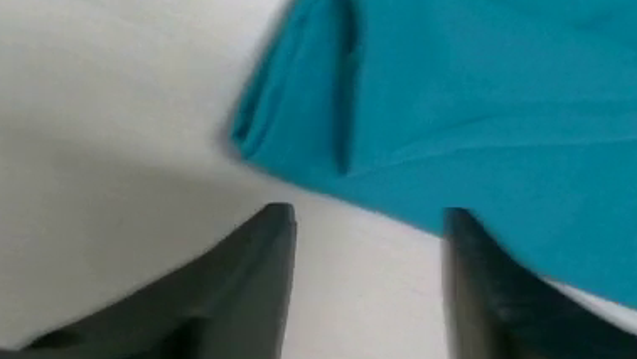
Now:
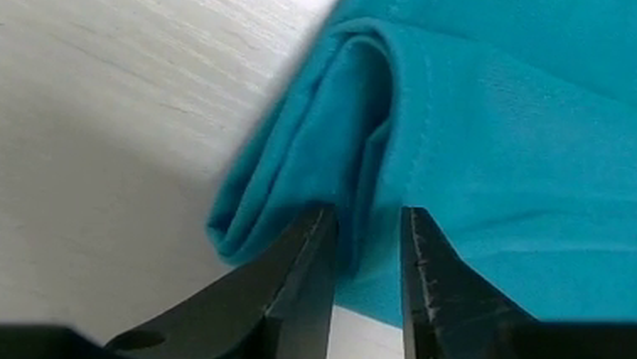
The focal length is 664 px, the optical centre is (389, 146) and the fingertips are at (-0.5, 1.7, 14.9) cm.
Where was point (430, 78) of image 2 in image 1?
[392, 12]
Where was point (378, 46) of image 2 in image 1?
out of view
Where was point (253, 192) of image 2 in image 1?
[264, 108]
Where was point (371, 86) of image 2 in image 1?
[347, 20]
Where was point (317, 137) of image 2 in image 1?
[309, 62]
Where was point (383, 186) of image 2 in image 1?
[363, 98]
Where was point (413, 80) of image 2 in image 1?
[378, 14]
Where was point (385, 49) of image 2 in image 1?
out of view
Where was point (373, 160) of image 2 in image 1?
[354, 79]
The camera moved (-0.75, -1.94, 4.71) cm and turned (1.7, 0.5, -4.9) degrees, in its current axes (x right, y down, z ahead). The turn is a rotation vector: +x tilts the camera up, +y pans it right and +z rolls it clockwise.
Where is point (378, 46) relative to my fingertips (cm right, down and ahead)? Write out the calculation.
Match in image 1: out of view, so can't triangulate
Depth by eye ≈ 14.5 cm
Right of the camera = (x - centre x) * depth / focal length = (378 - 389) * 14.5 / 664 = -0.2 cm
Down from the camera = (y - centre y) * depth / focal length = (46 - 146) * 14.5 / 664 = -2.2 cm
Offset = (right, down, depth) - fingertips = (-0.2, -2.2, 14.5) - (-0.5, 1.7, 14.9) = (0.3, -3.9, -0.4) cm
Would closing now pinch that exact spot? no
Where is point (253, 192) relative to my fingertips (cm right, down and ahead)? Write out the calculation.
Match in image 1: (264, 108)
Lens distortion: small
Corrected for the turn = (264, 108) rotated by (-1.7, -0.5, 4.9) degrees = (261, 117)
Parallax in y = 117 - 192 = -75 px
Pixels from centre = 117 - 146 = -29 px
Depth = (focal length * move down - pixels from centre * move ahead) / parallax = (664 * (-1.94) - (-29) * 4.71) / (-75) = (-1288.16 - (-136.59)) / (-75) = -1151.57 / (-75) = 15.4 cm
Right of the camera = (x - centre x) * depth / focal length = (253 - 389) * 15.4 / 664 = -3.2 cm
Down from the camera = (y - centre y) * depth / focal length = (192 - 146) * 15.4 / 664 = 1.1 cm
Offset = (right, down, depth) - fingertips = (-3.2, 1.1, 15.4) - (-0.5, 1.7, 14.9) = (-2.7, -0.6, 0.5) cm
Would closing now pinch that exact spot? maybe
